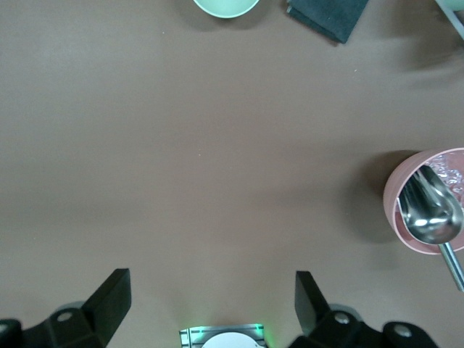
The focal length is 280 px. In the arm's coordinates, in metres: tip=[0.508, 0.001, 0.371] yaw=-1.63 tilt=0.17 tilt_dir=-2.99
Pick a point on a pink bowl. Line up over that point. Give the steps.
Pink bowl: at (403, 172)
Going straight down, the gripper lands at: (218, 152)
Offset right in the picture ≈ 0.320 m
Offset up in the picture ≈ -0.028 m
Picture right, in the arm's axes = (cos(yaw), sin(yaw)) = (cos(-1.63), sin(-1.63)) = (-0.059, -0.998)
Picture up, in the arm's axes = (-sin(yaw), cos(yaw)) = (0.998, -0.059)
Move = offset right × picture right + offset up × picture up = 0.320 × (-0.059, -0.998) + (-0.028) × (0.998, -0.059) = (-0.047, -0.318) m
Goal = tip + move = (0.508, 0.001) + (-0.047, -0.318) = (0.461, -0.317) m
Distance to move = √((-0.047)² + (-0.318)²) = 0.321 m
Lined up before the move (within 0.02 m)? 0.321 ≥ 0.02, so no
